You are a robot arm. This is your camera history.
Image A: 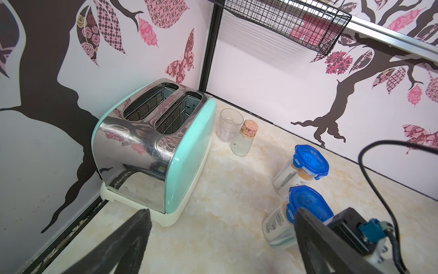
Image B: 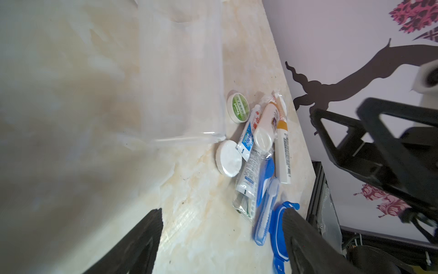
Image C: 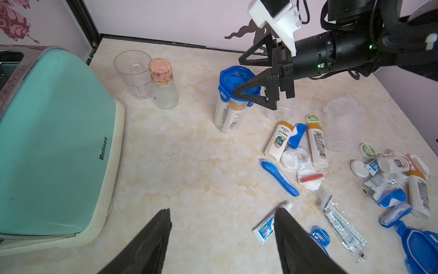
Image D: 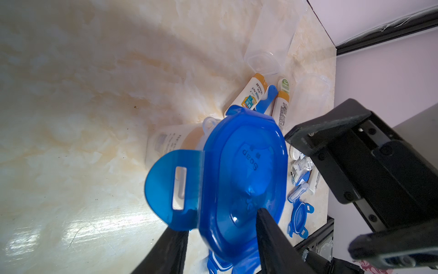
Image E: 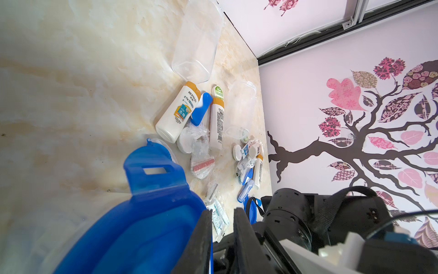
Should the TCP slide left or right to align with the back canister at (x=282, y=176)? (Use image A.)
Right, no doubt.
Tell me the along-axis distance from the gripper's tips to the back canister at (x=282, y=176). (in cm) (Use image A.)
It's 27 cm.
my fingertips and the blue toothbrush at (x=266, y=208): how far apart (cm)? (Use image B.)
Something like 18 cm.
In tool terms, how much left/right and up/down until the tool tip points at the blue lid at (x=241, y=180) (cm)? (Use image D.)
That's 1 cm right and 2 cm up.
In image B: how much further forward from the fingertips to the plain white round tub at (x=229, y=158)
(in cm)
Roughly 11 cm ahead of the tips.
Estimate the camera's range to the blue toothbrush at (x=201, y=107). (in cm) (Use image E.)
Estimated at 33 cm.
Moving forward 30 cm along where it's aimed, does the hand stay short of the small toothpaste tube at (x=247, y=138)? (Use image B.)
no
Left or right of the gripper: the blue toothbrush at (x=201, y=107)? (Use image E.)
For the blue toothbrush at (x=201, y=107), it's left.
